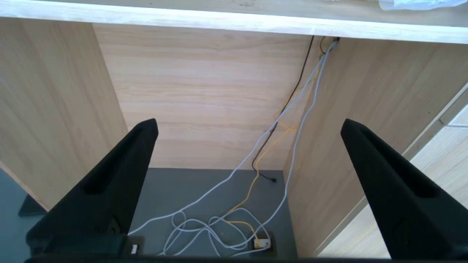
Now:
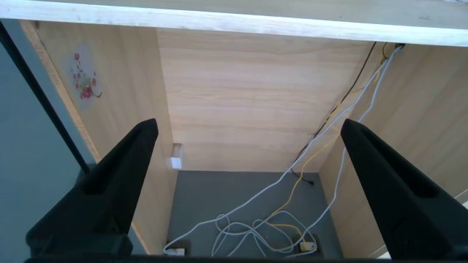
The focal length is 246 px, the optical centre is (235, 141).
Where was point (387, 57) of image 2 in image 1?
[324, 52]
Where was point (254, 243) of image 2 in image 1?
[208, 240]
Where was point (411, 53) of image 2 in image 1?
[344, 48]
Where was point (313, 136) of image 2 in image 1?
[266, 133]
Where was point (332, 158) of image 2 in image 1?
[290, 154]
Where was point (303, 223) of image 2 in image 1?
[259, 220]
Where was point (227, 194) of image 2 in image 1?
[186, 190]
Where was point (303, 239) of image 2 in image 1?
[255, 236]
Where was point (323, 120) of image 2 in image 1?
[277, 117]
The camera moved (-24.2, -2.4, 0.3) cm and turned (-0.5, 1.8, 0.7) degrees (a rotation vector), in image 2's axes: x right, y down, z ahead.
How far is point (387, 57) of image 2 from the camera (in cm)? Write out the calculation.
Match in image 1: (324, 52)
Lens distortion: small
Without the rotation = (324, 52) rotated by (0.5, -1.8, -0.7) degrees = (315, 50)
Disparity in x = 315 − 387 = -72 px
Pixels from centre = 315 − 235 = 80 px
Depth = (focal length × move right − pixels from centre × move ahead) / disparity = (246 × (-24.2) − 80 × 0.3) / (-72) = (-5953.2 − 24) / (-72) = -5977.2 / (-72) = 83.0 cm
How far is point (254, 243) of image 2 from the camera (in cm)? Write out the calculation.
Match in image 1: (208, 240)
Lens distortion: small
Without the rotation = (208, 240) rotated by (0.5, -1.8, -0.7) degrees = (201, 238)
Disparity in x = 201 − 254 = -53 px
Pixels from centre = 201 − 235 = -34 px
Depth = (focal length × move right − pixels from centre × move ahead) / disparity = (246 × (-24.2) − (-34) × 0.3) / (-53) = (-5953.2 − (-10.2)) / (-53) = -5943 / (-53) = 112.1 cm
